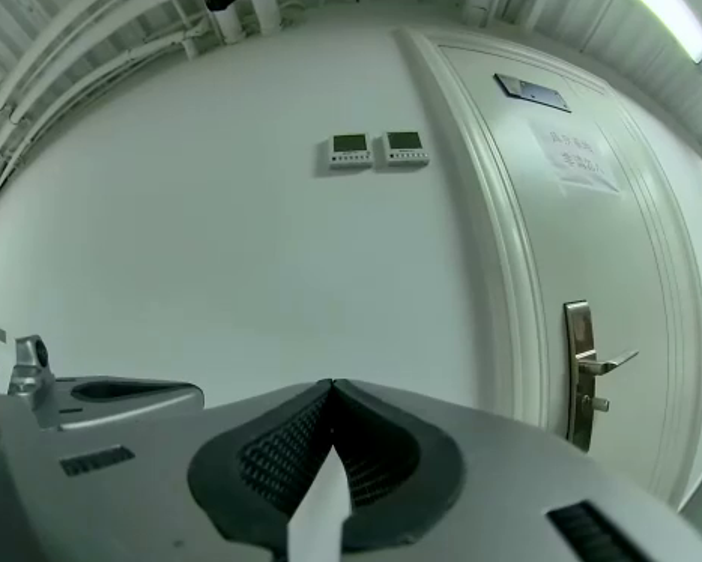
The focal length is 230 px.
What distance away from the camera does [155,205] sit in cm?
40.6

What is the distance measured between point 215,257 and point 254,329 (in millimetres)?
156

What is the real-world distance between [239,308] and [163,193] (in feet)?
1.201

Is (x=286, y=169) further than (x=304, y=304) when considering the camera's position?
Yes

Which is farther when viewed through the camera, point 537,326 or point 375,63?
point 375,63

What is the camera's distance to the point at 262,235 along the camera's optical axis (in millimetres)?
383

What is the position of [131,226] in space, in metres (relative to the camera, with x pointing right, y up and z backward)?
(-0.528, 0.125, -0.397)

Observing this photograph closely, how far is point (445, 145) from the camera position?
427mm

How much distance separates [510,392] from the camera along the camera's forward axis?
310 mm

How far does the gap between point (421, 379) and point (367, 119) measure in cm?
53.4

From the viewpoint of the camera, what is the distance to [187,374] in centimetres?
33.2

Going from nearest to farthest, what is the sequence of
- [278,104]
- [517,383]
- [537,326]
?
[517,383] → [537,326] → [278,104]

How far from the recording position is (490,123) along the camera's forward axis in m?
0.454

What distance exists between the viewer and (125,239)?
390 mm

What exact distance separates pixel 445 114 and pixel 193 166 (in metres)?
0.607

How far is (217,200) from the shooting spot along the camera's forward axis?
0.401 m

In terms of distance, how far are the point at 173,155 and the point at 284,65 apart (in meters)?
0.437

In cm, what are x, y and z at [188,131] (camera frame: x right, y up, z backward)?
(-44.0, 40.6, -45.4)

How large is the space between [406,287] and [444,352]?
0.390 feet

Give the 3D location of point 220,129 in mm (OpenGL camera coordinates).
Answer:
(-327, 380, -447)

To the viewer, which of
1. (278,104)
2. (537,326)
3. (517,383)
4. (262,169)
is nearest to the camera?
(517,383)

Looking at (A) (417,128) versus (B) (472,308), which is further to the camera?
(A) (417,128)

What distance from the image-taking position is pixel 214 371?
1.093 feet
